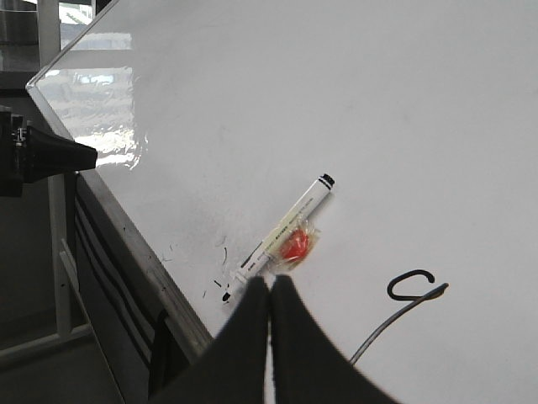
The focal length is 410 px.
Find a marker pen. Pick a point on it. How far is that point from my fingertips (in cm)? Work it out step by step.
Where the fingertips would meet: pixel (274, 305), depth ≈ 11.7 cm
Marker pen: pixel (267, 248), depth ≈ 35.5 cm
Ahead = object depth − fingertip depth = 35.5 − 11.7 = 23.8 cm
Right of the fingertips ≈ -0.5 cm
Down from the fingertips ≈ 1.6 cm
Distance = √(ahead² + right² + down²) = √(23.8² + (-0.5)² + 1.6²) = 23.9 cm
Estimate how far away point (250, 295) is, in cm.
9.7
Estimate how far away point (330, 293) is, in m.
0.318
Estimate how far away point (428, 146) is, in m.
0.340
